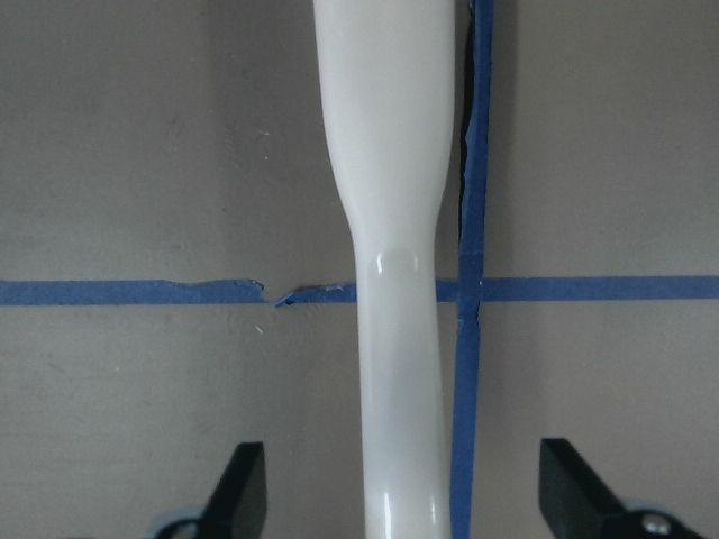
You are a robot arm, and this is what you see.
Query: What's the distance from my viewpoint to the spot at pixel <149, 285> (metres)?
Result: 0.207 metres
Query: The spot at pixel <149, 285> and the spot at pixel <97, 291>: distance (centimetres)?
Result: 2.1 centimetres
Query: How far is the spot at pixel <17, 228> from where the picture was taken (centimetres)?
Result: 20.1 centimetres
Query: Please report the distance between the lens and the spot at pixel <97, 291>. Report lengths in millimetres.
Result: 207 millimetres
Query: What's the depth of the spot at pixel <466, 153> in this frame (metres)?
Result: 0.198 metres
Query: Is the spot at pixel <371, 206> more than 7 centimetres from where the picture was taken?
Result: yes
